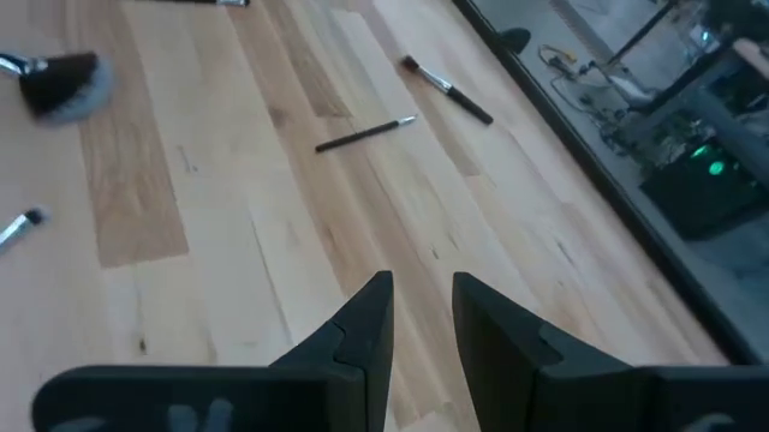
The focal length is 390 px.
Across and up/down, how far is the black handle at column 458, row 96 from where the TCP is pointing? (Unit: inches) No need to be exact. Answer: 3 in to the right, then 1 in up
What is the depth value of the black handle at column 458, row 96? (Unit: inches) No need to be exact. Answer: about 19 in
